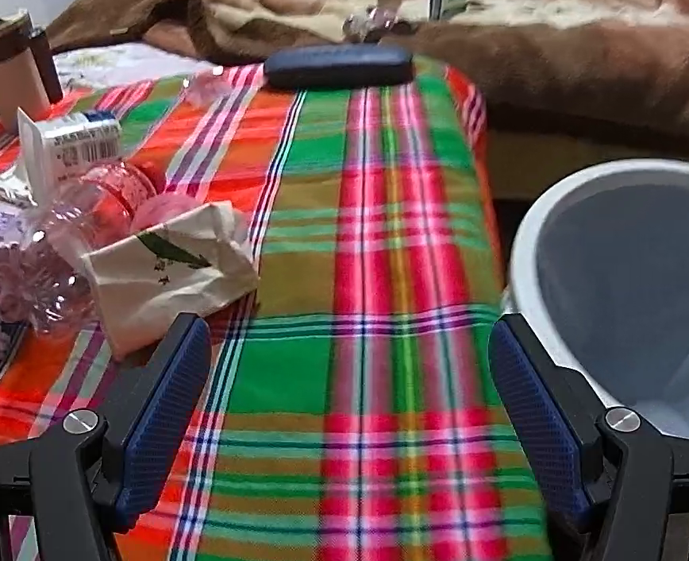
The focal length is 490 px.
Operator: What distance separates the spot at x=107, y=282 from the camera?
1) 0.190 m
2) 0.336 m
3) 0.108 m
Robot: 1)
Operator: Depth of the spot at x=631, y=369 from the viewer?
1) 0.751 m
2) 0.155 m
3) 1.651 m
4) 0.342 m
Robot: 4)
Operator: Give the depth of the spot at x=206, y=464 relative to the camera.
1) 0.110 m
2) 0.180 m
Robot: 2)
Operator: Which is closer to the camera if you compare the spot at x=17, y=373 and the spot at x=44, y=459?
1) the spot at x=17, y=373
2) the spot at x=44, y=459
Robot: 2)
Operator: Measure how far the spot at x=44, y=459 and the spot at x=560, y=477 are from each other.
1) 0.089 m
2) 0.172 m
Robot: 1)
Operator: Work out which of the spot at x=168, y=216 and the spot at x=560, y=477 is closer to the camera.
1) the spot at x=168, y=216
2) the spot at x=560, y=477
Robot: 2)
Operator: dist the spot at x=168, y=216 to the spot at x=206, y=464?
1) 0.537 m
2) 0.250 m
3) 0.116 m
4) 0.054 m
Robot: 3)
